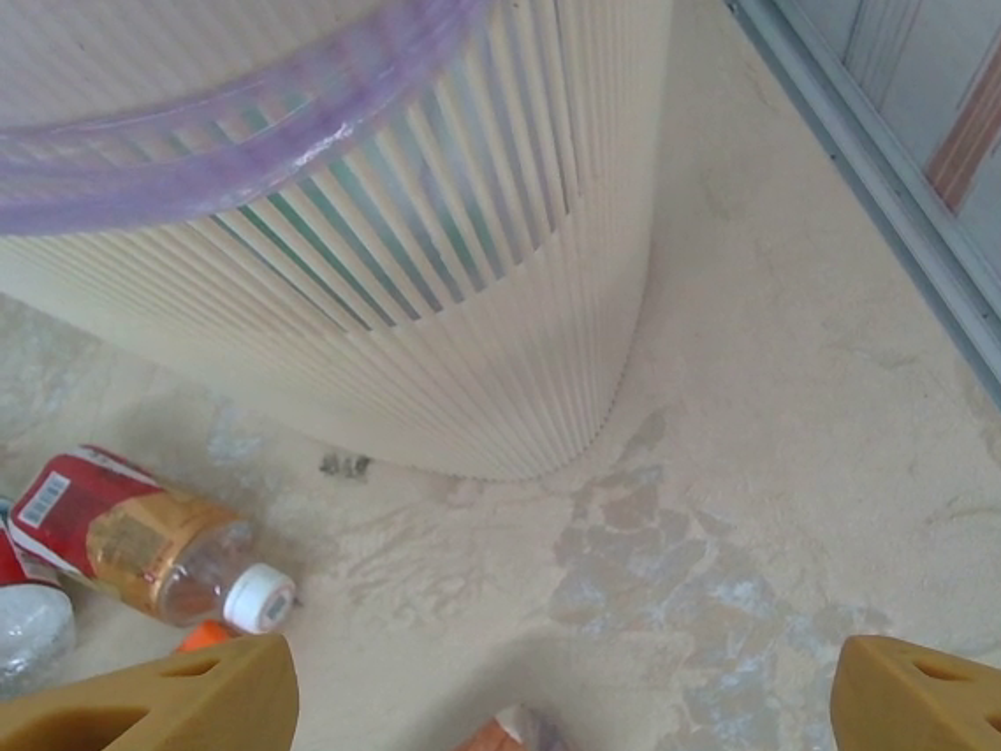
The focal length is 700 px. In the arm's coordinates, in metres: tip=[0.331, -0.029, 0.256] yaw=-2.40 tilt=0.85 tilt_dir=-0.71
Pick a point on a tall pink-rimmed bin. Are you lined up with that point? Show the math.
Tall pink-rimmed bin: pixel (438, 264)
Going straight down, the gripper lands at: (635, 683)
Offset right in the picture ≈ -0.030 m
Offset up in the picture ≈ 0.082 m
Picture right, in the arm's axes = (cos(yaw), sin(yaw)) = (cos(-2.40), sin(-2.40)) = (-0.737, -0.675)
Picture up, in the arm's axes = (-sin(yaw), cos(yaw)) = (0.675, -0.737)
Move = offset right × picture right + offset up × picture up = -0.030 × (-0.737, -0.675) + 0.082 × (0.675, -0.737) = (0.077, -0.040) m
Goal = tip + move = (0.331, -0.029) + (0.077, -0.040) = (0.408, -0.069) m
Distance to move = √(0.077² + (-0.040)²) = 0.087 m
Lined up (within 0.02 m)? 0.087 ≥ 0.02, so no
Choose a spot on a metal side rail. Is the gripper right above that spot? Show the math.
Metal side rail: pixel (915, 229)
Going straight down, the gripper lands at: (635, 683)
Offset right in the picture ≈ 0.175 m
Offset up in the picture ≈ 0.255 m
Picture right, in the arm's axes = (cos(yaw), sin(yaw)) = (cos(-2.40), sin(-2.40)) = (-0.737, -0.675)
Picture up, in the arm's axes = (-sin(yaw), cos(yaw)) = (0.675, -0.737)
Move = offset right × picture right + offset up × picture up = 0.175 × (-0.737, -0.675) + 0.255 × (0.675, -0.737) = (0.043, -0.306) m
Goal = tip + move = (0.331, -0.029) + (0.043, -0.306) = (0.374, -0.335) m
Distance to move = √(0.043² + (-0.306)²) = 0.309 m
Lined up (within 0.02 m)? 0.309 ≥ 0.02, so no
